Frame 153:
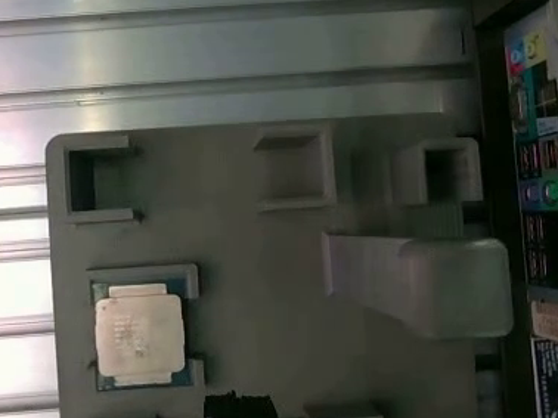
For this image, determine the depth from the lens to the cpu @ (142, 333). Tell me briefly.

Looks like 28.2 centimetres.

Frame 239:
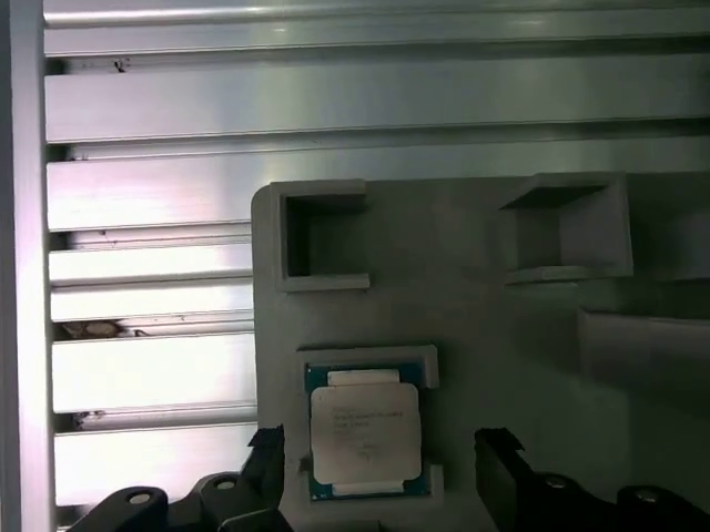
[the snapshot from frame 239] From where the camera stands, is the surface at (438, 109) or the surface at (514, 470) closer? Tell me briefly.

The surface at (514, 470) is nearer the lens.

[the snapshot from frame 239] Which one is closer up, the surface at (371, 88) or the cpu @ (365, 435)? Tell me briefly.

The cpu @ (365, 435), by the look of it.

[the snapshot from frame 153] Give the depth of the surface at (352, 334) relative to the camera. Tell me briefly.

That's 31.3 centimetres.

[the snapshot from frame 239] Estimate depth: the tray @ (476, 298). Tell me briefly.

Close to 19.0 centimetres.

